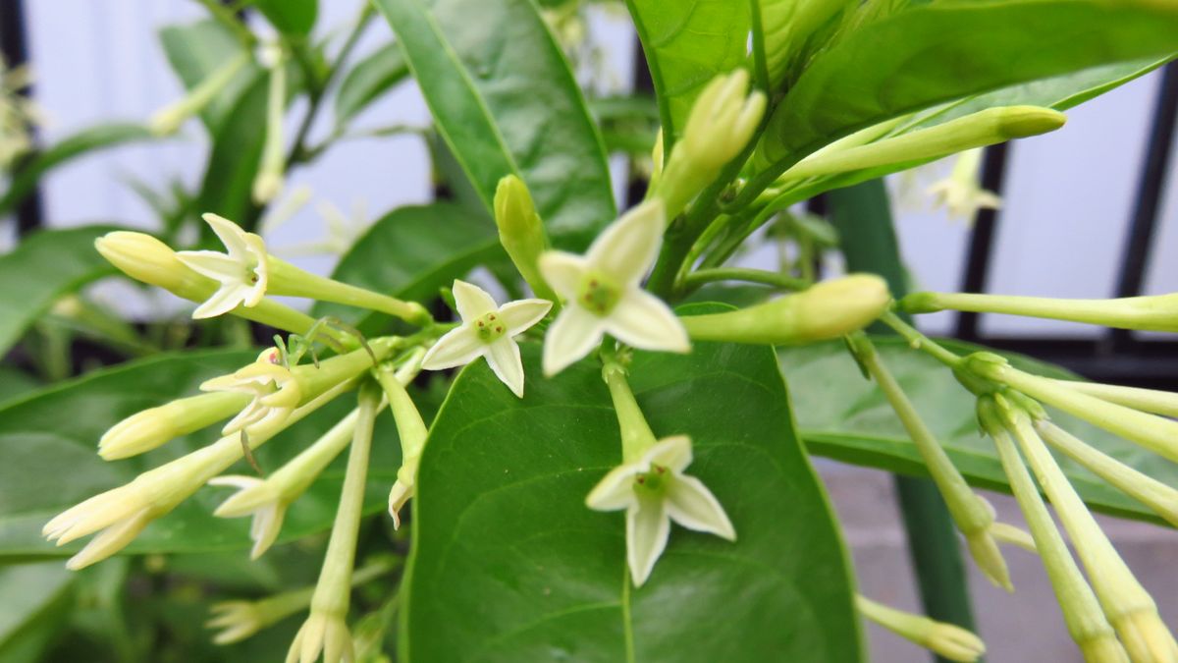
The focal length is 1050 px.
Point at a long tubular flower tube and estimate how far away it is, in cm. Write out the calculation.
Location: (157, 492)
Edge pixels: (58, 544), (348, 383)
Apparent size = √((348 − 58)² + (544 − 383)²) = 332 px
Real size ≈ 2.5 cm
Distance from the camera = focal length × real size ÷ apparent size = 1050 × 2.5 ÷ 332 = 7.9 cm
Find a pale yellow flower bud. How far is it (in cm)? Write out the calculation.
Location: (799, 314)
Edge pixels: (688, 335), (890, 298)
Apparent size = √((890 − 688)² + (335 − 298)²) = 205 px
Real size ≈ 1.3 cm
Distance from the camera = focal length × real size ÷ apparent size = 1050 × 1.3 ÷ 205 = 6.7 cm
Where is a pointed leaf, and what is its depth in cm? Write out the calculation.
Location: (572, 555)
Edge pixels: (413, 520), (837, 533)
Apparent size = √((837 − 413)² + (533 − 520)²) = 424 px
Real size ≈ 2.8 cm
Distance from the camera = focal length × real size ÷ apparent size = 1050 × 2.8 ÷ 424 = 6.9 cm
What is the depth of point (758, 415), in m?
0.072
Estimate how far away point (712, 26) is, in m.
0.078
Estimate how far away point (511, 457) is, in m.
0.074
